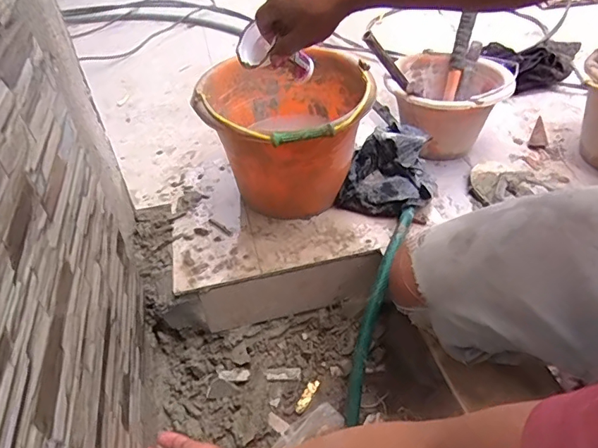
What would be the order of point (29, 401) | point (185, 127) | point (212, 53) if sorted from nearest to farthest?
point (29, 401), point (185, 127), point (212, 53)

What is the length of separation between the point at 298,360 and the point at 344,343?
7.8 centimetres

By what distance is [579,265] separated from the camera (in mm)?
426

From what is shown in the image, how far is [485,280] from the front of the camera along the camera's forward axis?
1.554ft

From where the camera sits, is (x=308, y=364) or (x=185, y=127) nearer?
(x=308, y=364)

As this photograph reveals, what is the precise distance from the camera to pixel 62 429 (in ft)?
1.109

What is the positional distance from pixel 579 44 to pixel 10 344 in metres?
1.621

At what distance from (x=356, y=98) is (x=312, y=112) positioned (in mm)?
101

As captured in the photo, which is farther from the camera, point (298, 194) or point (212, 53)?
point (212, 53)

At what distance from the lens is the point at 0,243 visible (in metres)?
0.305

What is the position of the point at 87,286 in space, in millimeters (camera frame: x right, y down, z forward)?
(-201, 59, 449)

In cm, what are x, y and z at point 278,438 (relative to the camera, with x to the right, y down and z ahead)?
(-2.8, 30.1, 66.3)

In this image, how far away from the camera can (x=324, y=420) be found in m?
0.669

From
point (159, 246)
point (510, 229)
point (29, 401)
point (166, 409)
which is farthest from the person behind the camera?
point (159, 246)

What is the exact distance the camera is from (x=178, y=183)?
33.81 inches

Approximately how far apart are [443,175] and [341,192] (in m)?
0.340

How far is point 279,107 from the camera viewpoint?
855mm

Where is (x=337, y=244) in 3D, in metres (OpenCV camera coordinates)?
(0.059, 0.031, 0.723)

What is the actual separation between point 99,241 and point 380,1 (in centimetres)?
40.2

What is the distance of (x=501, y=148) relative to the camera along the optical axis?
3.482 feet

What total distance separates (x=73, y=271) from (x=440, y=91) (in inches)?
36.36

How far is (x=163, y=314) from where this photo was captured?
0.694 meters

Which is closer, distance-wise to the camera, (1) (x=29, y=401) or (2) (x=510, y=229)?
(1) (x=29, y=401)
